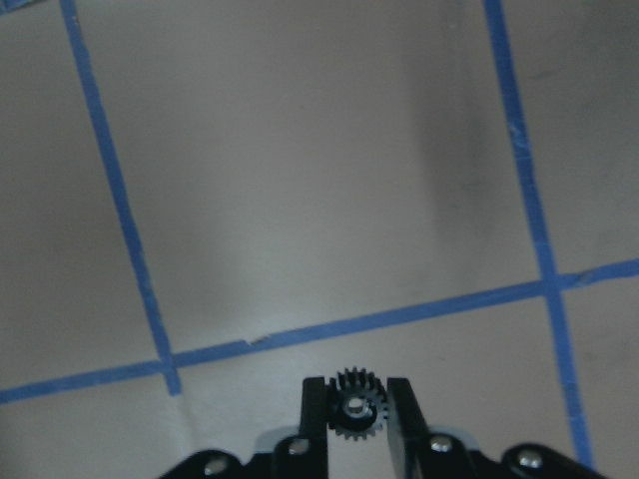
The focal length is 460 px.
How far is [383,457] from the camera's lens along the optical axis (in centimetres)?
30.0

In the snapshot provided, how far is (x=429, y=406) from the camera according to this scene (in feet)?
0.964

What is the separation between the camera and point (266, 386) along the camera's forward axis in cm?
30.1

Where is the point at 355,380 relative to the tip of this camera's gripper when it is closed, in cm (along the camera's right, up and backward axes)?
(0.1, 0.7, -0.6)

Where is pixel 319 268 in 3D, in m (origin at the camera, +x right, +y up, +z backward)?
(-0.002, -0.018, -0.288)

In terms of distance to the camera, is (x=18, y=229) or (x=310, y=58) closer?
(x=310, y=58)

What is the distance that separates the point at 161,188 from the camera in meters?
0.290

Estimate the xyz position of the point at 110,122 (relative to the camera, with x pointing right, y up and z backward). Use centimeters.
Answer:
(-13.1, 7.3, -28.7)

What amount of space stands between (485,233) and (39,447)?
332 mm

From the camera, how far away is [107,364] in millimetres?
308

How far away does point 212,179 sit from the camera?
11.28 inches

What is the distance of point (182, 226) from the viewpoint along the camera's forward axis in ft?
0.957

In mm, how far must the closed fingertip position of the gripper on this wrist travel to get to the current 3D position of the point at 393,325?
133

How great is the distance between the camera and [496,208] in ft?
0.903

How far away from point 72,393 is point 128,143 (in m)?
0.173

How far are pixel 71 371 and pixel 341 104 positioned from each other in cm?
24.9

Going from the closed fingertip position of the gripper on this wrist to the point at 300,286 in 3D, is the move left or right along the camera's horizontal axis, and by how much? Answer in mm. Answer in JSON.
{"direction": "left", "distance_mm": 25}

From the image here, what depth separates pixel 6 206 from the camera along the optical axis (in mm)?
299

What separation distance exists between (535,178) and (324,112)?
129 millimetres

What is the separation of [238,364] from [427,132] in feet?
0.614

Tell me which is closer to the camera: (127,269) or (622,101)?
(622,101)

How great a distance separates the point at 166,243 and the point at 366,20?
0.595 ft

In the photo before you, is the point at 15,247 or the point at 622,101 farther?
the point at 15,247

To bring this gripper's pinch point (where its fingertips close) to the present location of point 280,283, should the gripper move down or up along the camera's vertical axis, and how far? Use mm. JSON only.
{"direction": "up", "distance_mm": 30}

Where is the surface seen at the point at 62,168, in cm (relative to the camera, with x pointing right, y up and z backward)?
(-16.4, 4.5, -29.3)
